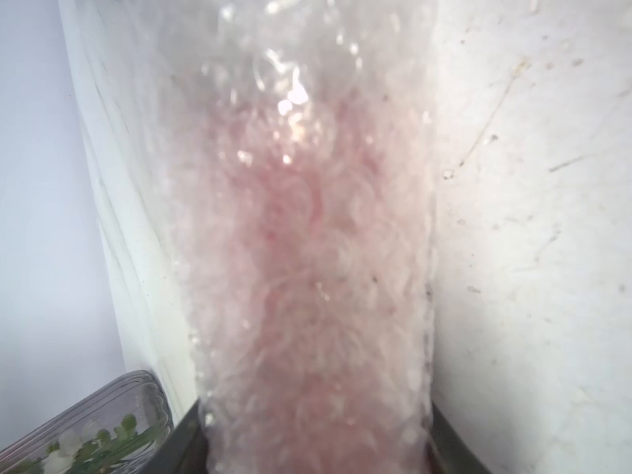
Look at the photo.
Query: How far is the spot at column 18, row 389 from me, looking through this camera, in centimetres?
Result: 35.0
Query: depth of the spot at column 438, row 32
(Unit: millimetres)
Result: 79
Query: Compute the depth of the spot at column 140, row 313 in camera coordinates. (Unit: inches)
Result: 12.9
